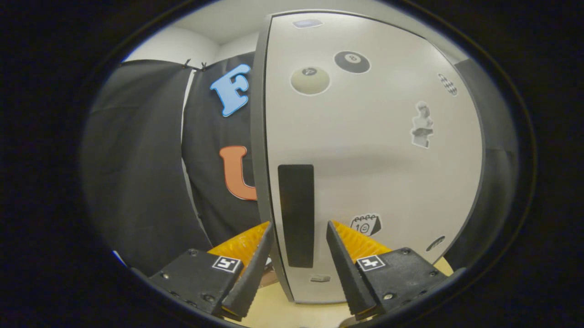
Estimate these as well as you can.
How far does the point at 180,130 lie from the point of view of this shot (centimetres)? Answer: Roughly 68.1 centimetres.
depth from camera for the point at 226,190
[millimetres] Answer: Roughly 714 millimetres.
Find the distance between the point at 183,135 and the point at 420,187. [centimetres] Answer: Roughly 106.9 centimetres.
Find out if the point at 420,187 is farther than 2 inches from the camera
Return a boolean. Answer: True
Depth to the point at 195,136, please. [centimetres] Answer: Roughly 71.7 centimetres.
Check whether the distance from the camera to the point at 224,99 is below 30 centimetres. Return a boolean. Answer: False
